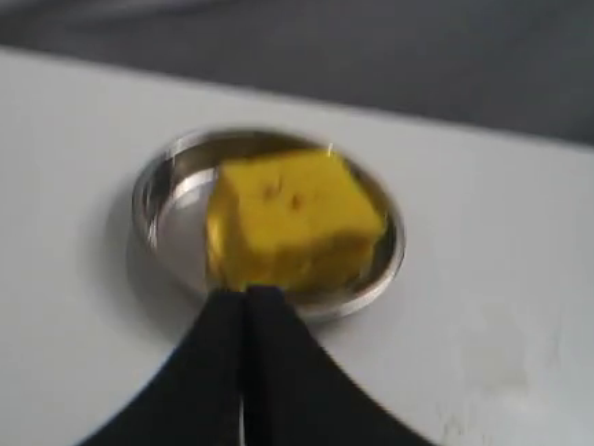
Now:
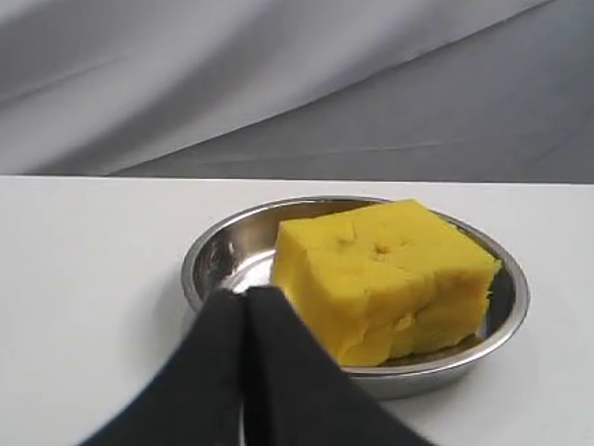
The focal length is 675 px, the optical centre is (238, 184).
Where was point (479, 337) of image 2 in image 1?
[360, 281]
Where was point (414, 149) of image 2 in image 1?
[356, 54]
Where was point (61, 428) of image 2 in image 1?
[26, 323]
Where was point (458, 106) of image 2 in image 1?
[402, 20]
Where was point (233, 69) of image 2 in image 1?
out of view
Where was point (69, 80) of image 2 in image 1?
out of view
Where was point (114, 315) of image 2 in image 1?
[70, 225]
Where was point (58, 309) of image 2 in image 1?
[22, 212]
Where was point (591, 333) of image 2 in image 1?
[446, 282]
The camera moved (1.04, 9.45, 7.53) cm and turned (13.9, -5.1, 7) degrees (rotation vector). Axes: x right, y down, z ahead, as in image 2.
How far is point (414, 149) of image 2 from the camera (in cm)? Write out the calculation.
Match in image 1: (356, 54)
Lens distortion: small
Without the rotation = (356, 54) rotated by (-13.9, 5.1, -7) degrees = (409, 201)
Parallax in y = 201 - 149 = 52 px
Pixels from centre = 201 - 184 = 17 px
Depth = (focal length * move down - pixels from centre * move ahead) / parallax = (675 * 9.45 - 17 * 7.53) / 52 = (6378.75 - 128.01) / 52 = 6250.74 / 52 = 120.2 cm
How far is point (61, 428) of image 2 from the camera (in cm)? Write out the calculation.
Match in image 1: (26, 323)
Lens distortion: small
Without the rotation = (26, 323) rotated by (-13.9, 5.1, -7) degrees = (105, 524)
Parallax in y = 524 - 428 = 96 px
Pixels from centre = 524 - 184 = 340 px
Depth = (focal length * move down - pixels from centre * move ahead) / parallax = (675 * 9.45 - 340 * 7.53) / 96 = (6378.75 - 2560.2) / 96 = 3818.55 / 96 = 39.8 cm
